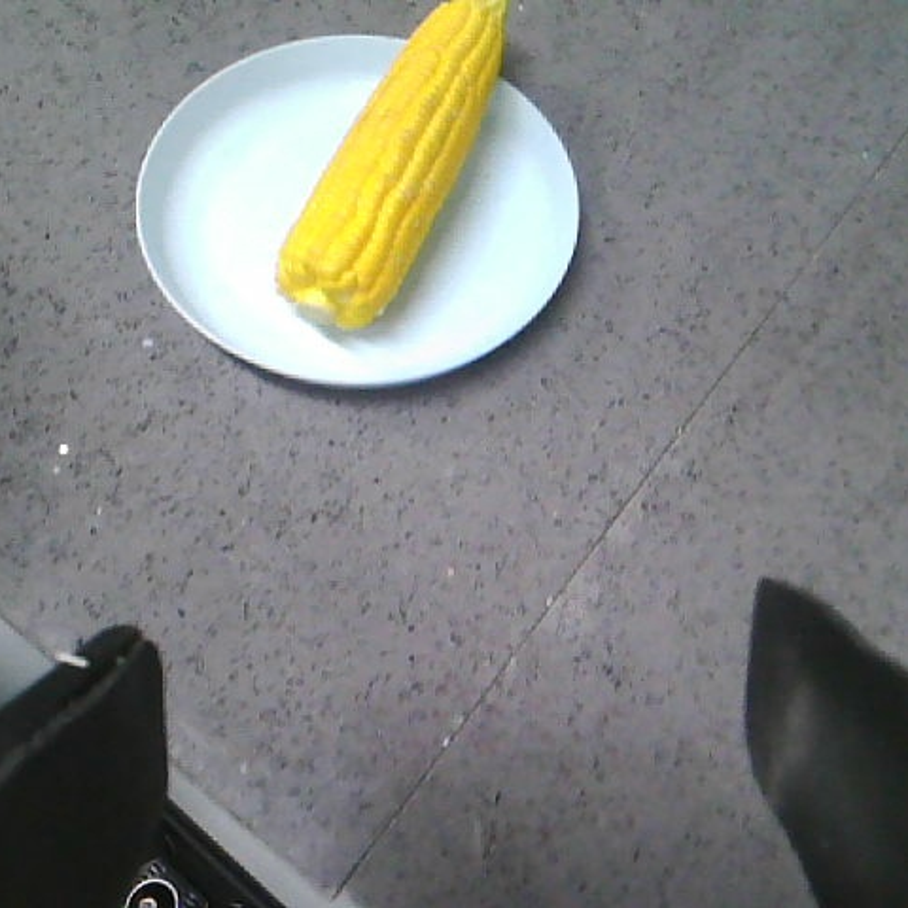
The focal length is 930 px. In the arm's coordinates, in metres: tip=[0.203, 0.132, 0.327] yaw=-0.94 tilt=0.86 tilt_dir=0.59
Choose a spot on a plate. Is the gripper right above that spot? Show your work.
Plate: pixel (233, 161)
Going straight down, the gripper lands at: (434, 843)
Gap right in the picture ≈ -0.089 m
Gap up in the picture ≈ 0.275 m
Picture right, in the arm's axes = (cos(yaw), sin(yaw)) = (cos(-0.94), sin(-0.94)) = (0.590, -0.808)
Picture up, in the arm's axes = (-sin(yaw), cos(yaw)) = (0.808, 0.590)
Move = gap right × picture right + gap up × picture up = -0.089 × (0.590, -0.808) + 0.275 × (0.808, 0.590) = (0.170, 0.234) m
Target = tip + move = (0.203, 0.132) + (0.170, 0.234) = (0.373, 0.366) m
Length of the move = √(0.170² + 0.234²) = 0.289 m
Lined up (within 0.02 m)? 0.289 ≥ 0.02, so no
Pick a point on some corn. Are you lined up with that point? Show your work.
Corn: pixel (350, 246)
Going straight down, the gripper lands at: (434, 843)
Gap right in the picture ≈ -0.032 m
Gap up in the picture ≈ 0.195 m
Picture right, in the arm's axes = (cos(yaw), sin(yaw)) = (cos(-0.94), sin(-0.94)) = (0.590, -0.808)
Picture up, in the arm's axes = (-sin(yaw), cos(yaw)) = (0.808, 0.590)
Move = gap right × picture right + gap up × picture up = -0.032 × (0.590, -0.808) + 0.195 × (0.808, 0.590) = (0.139, 0.141) m
Target = tip + move = (0.203, 0.132) + (0.139, 0.141) = (0.342, 0.273) m
Length of the move = √(0.139² + 0.141²) = 0.198 m
Lined up (within 0.02 m)? 0.198 ≥ 0.02, so no
